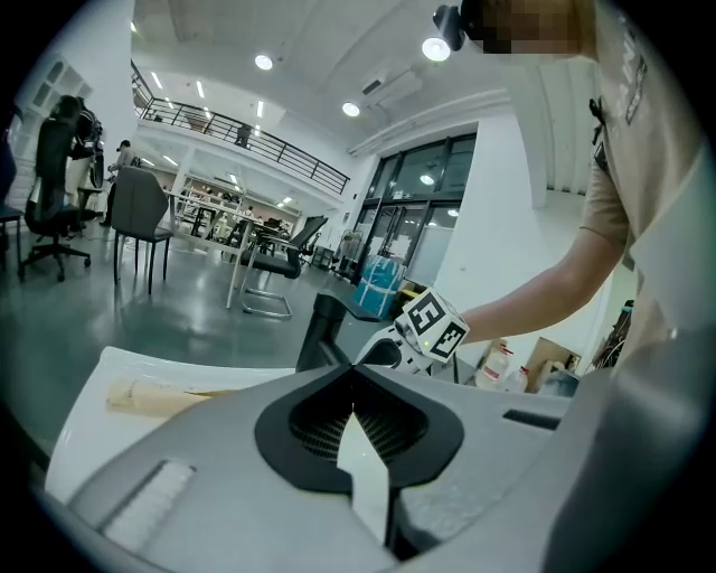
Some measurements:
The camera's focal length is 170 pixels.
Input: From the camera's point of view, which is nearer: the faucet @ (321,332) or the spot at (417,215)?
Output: The faucet @ (321,332), I think.
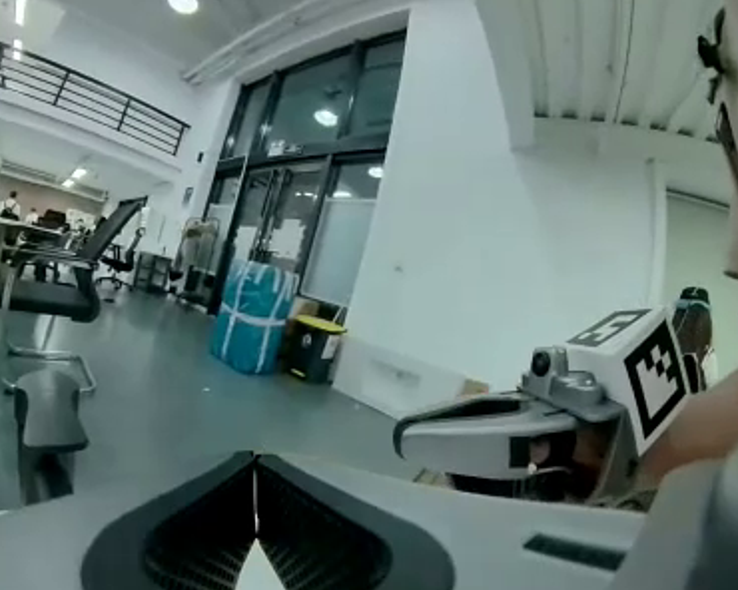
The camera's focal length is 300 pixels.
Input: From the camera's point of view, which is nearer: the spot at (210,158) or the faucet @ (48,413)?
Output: The faucet @ (48,413), I think.
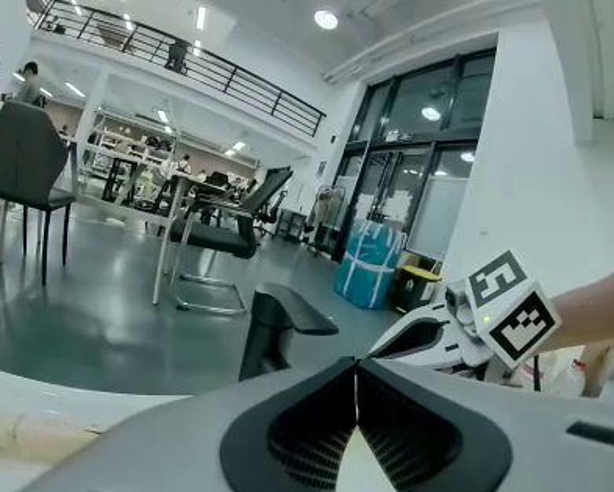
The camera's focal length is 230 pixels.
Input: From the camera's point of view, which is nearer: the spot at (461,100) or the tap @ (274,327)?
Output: The tap @ (274,327), I think.
